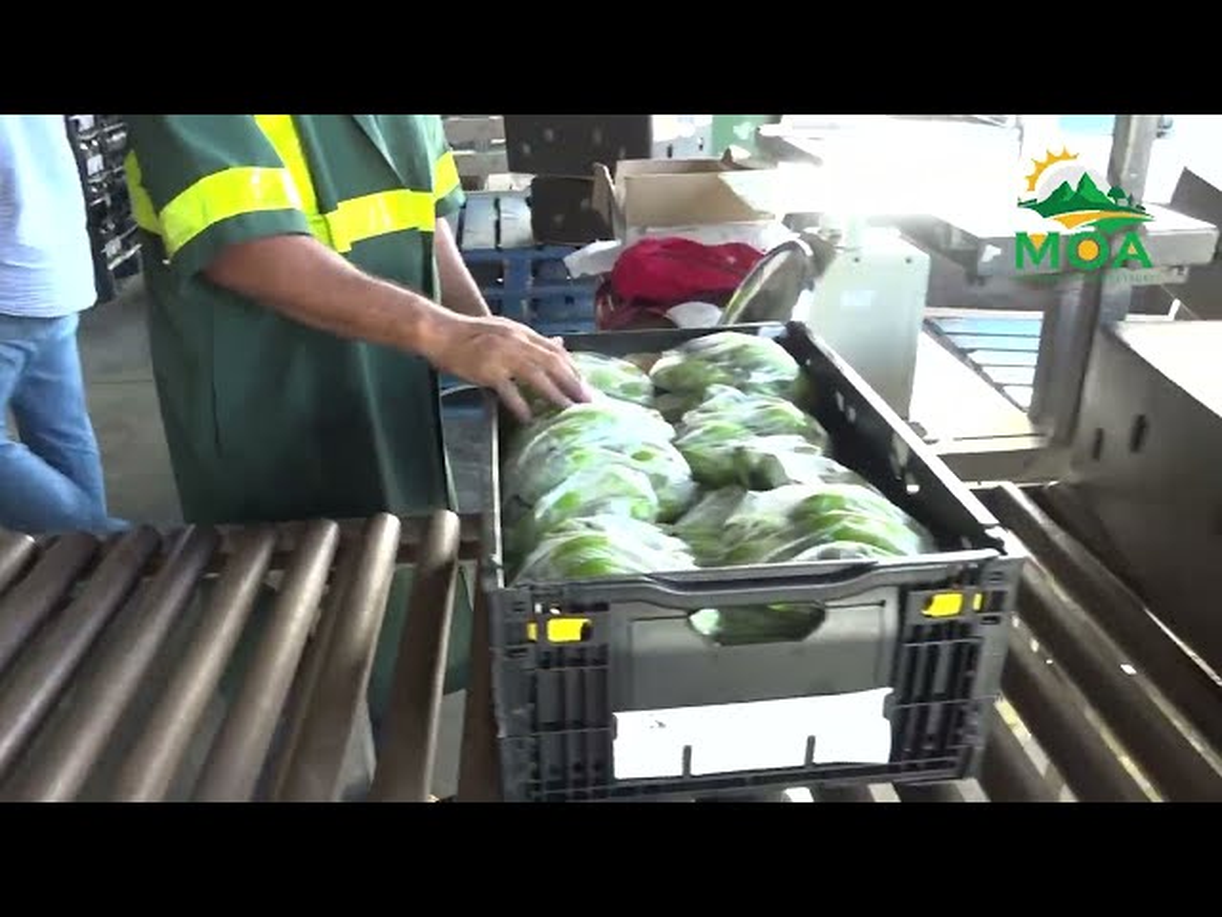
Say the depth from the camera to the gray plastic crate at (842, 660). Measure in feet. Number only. 4.2
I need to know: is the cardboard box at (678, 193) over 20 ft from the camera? nope
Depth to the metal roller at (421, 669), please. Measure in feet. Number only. 4.8
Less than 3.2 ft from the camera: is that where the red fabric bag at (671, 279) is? nope
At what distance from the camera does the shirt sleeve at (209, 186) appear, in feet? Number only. 5.2
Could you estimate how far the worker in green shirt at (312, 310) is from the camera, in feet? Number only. 5.3
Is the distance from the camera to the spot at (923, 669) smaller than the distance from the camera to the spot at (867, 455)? yep
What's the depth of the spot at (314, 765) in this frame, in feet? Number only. 4.4
